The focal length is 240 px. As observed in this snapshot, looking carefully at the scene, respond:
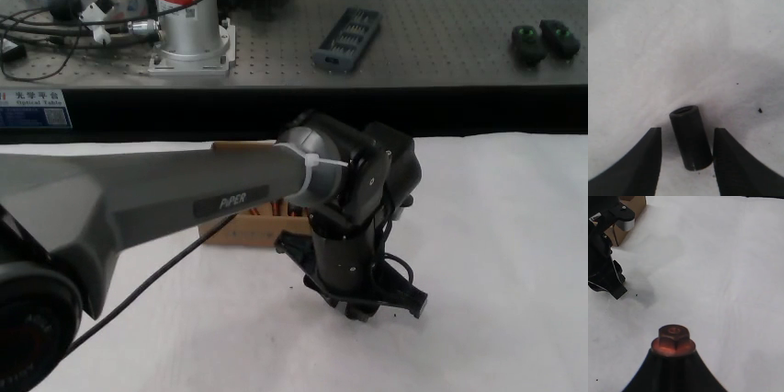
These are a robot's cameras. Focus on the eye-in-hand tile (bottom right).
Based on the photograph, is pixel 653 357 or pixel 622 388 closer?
pixel 653 357

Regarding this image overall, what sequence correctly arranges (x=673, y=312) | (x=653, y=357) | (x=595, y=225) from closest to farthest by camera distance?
(x=653, y=357)
(x=595, y=225)
(x=673, y=312)

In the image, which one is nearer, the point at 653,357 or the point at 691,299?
the point at 653,357

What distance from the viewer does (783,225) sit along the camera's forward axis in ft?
1.684

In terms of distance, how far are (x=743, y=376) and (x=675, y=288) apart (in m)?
0.179

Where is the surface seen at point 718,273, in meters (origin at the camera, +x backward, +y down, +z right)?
(-0.446, -0.039, 0.059)

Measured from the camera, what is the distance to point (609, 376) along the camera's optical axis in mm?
343

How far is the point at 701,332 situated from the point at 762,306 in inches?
4.51

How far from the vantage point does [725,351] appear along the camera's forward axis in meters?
0.370

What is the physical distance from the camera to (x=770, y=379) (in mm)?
352

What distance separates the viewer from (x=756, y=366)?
0.361m

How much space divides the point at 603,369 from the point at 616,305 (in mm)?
108

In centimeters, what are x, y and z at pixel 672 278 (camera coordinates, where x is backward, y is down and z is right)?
(-43.6, -2.8, -2.4)

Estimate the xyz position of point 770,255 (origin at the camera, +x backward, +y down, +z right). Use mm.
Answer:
(-471, -74, 161)

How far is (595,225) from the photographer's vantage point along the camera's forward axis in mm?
290

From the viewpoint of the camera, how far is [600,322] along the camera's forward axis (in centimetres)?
38.6

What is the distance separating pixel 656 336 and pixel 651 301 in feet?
0.215

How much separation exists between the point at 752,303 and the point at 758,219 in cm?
21.0

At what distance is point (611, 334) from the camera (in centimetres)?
37.6

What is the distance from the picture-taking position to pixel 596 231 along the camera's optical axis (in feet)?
0.939

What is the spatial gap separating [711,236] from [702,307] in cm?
16.7

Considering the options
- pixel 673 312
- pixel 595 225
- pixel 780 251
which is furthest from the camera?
pixel 780 251

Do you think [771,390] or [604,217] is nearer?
[604,217]
